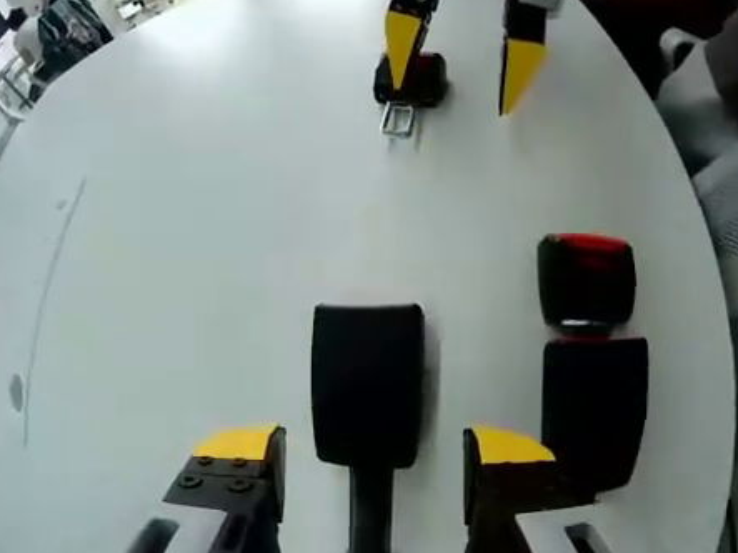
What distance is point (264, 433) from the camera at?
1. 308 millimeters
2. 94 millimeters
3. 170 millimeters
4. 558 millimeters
2

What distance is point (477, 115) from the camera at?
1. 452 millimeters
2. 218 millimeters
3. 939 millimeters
2

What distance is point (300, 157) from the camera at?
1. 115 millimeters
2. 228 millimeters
2

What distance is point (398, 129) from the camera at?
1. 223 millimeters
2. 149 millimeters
1

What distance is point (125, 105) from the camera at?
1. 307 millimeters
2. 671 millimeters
1

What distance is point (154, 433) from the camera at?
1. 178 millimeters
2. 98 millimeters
1

